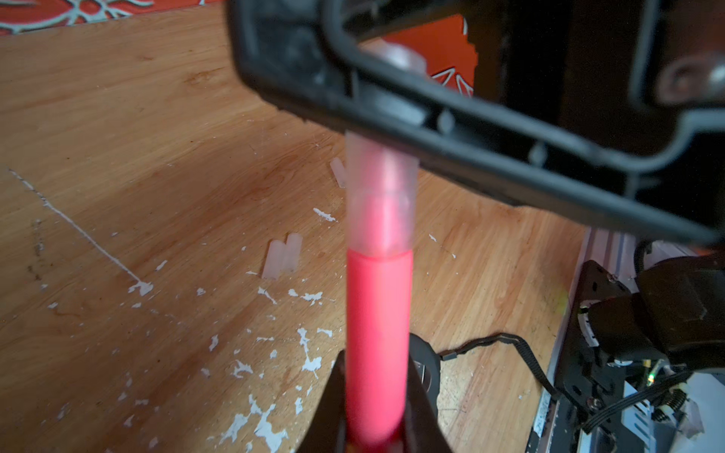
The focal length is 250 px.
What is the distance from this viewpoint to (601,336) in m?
0.292

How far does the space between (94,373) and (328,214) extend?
22.3 cm

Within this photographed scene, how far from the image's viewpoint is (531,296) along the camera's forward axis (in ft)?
1.057

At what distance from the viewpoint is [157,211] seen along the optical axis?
254 millimetres

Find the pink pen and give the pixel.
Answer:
(377,333)

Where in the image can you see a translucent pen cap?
[380,196]

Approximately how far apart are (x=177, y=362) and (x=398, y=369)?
22.6 cm

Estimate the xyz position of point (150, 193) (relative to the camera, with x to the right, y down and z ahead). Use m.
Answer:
(-0.224, -0.023, 0.261)

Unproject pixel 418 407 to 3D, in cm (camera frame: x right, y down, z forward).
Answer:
(1.3, 4.9, 7.0)

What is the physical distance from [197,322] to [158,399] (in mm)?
53

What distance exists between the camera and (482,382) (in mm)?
257

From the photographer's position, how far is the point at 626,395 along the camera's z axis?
292mm

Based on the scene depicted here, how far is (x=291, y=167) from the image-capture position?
0.322 metres

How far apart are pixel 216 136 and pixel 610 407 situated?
0.530m

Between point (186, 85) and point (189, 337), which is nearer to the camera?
point (189, 337)

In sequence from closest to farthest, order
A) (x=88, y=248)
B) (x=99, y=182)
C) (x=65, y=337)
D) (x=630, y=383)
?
(x=65, y=337)
(x=88, y=248)
(x=99, y=182)
(x=630, y=383)

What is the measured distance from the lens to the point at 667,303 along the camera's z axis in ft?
0.761

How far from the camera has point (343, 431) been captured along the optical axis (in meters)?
0.067
